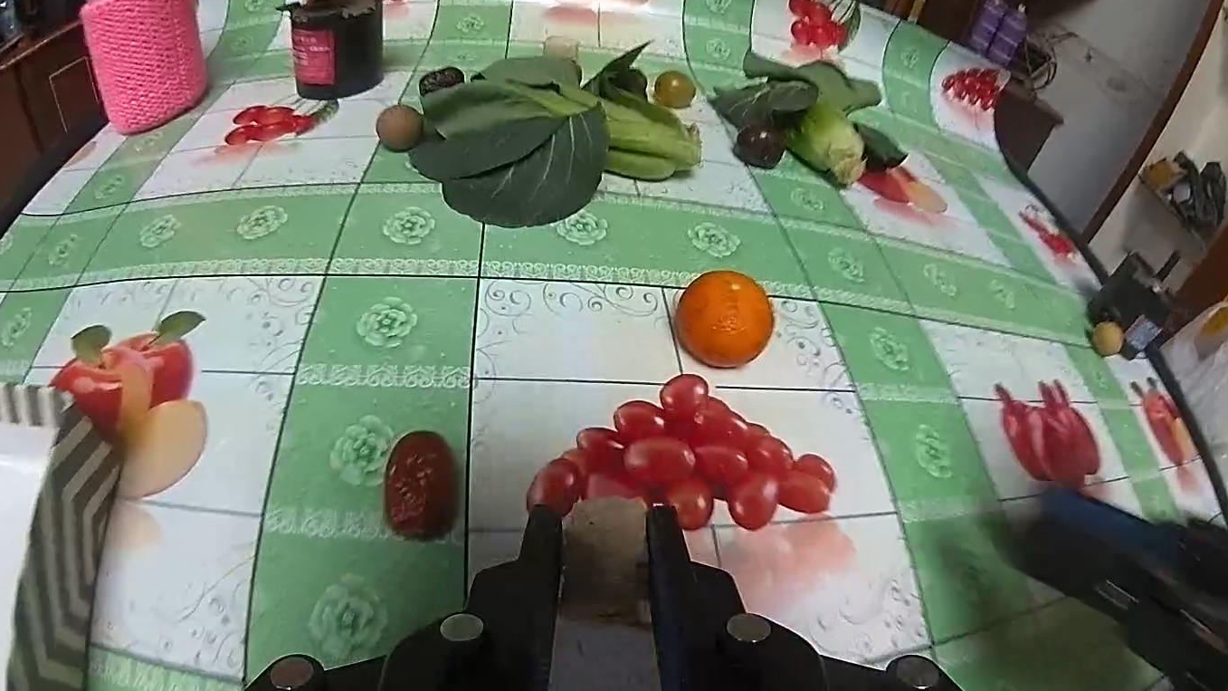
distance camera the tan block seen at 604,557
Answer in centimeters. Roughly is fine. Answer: That's 11 cm.
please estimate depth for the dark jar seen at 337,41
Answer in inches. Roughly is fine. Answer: It's 10 in away.
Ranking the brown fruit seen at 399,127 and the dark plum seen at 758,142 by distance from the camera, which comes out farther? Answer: The dark plum is the more distant one.
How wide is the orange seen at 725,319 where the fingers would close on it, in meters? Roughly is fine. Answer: Roughly 0.03 m.
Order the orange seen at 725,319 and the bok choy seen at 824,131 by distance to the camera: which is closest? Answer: It looks like the orange is nearer.
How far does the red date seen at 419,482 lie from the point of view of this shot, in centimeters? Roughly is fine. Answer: I'd say 13 cm.
